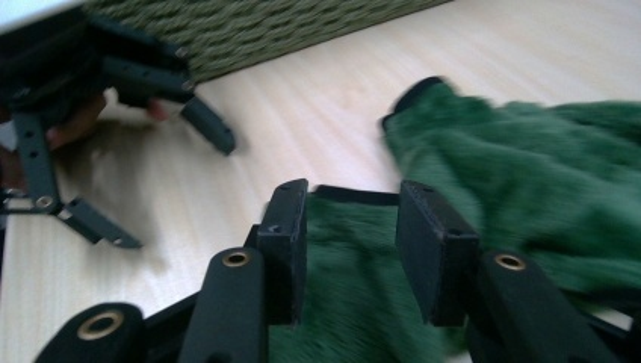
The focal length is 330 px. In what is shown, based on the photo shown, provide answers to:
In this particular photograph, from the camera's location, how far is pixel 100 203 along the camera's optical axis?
0.699 feet

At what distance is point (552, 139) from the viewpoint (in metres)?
0.152

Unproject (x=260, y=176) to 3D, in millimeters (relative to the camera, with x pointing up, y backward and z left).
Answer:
(3, -215, 39)

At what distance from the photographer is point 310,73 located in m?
0.277

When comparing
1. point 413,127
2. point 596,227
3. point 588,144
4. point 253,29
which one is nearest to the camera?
point 596,227

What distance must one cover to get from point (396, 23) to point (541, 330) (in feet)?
1.049

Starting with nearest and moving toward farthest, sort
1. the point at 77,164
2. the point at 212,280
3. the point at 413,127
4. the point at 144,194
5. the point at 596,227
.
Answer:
the point at 212,280
the point at 596,227
the point at 413,127
the point at 144,194
the point at 77,164

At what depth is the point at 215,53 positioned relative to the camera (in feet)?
0.869

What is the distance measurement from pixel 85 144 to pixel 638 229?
12.69 inches

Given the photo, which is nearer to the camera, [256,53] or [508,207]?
[508,207]

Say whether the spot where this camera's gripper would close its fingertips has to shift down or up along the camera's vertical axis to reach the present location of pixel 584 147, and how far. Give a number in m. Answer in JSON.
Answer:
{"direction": "up", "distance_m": 0.022}

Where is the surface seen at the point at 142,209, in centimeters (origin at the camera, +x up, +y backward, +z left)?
(-1.8, -20.7, 11.2)

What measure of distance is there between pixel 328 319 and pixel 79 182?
0.650 ft

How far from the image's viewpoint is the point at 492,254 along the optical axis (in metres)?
0.067

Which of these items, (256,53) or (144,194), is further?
(256,53)

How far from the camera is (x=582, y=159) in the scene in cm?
14.2

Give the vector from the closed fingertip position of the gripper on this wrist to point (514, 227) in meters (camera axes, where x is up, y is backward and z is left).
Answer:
(-0.012, -0.016, -0.067)

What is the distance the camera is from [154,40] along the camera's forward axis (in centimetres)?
20.3

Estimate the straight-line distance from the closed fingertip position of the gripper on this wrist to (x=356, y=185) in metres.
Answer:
0.093

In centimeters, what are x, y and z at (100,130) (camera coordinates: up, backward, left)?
(4.0, -25.7, 17.3)

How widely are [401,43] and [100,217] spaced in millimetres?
266

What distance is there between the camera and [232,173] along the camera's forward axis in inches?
8.63

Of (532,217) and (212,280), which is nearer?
(212,280)

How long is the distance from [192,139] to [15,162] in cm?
10.1

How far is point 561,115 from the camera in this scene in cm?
19.0

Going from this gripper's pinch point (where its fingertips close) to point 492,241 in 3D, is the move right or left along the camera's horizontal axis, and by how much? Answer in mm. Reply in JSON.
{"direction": "right", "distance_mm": 61}

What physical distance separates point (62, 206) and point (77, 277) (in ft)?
0.158
